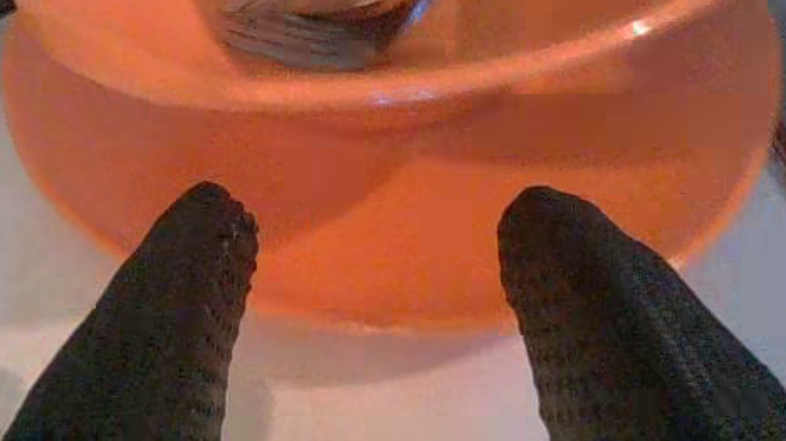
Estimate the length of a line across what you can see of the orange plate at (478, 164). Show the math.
Real size ≈ 17.0 cm
Edge pixels: (40, 186), (765, 151)
Size in the image = sqrt((765 - 40)^2 + (186 - 151)^2) = 726 px
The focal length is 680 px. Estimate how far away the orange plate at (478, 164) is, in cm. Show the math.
Depth = focal length * real size / size in the image = 680 * 17.0 / 726 = 15.9 cm
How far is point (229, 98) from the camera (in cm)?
11.0
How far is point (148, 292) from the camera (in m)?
0.073
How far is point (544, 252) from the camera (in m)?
0.087
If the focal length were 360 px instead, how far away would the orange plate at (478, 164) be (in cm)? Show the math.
Depth = focal length * real size / size in the image = 360 * 17.0 / 726 = 8.4 cm
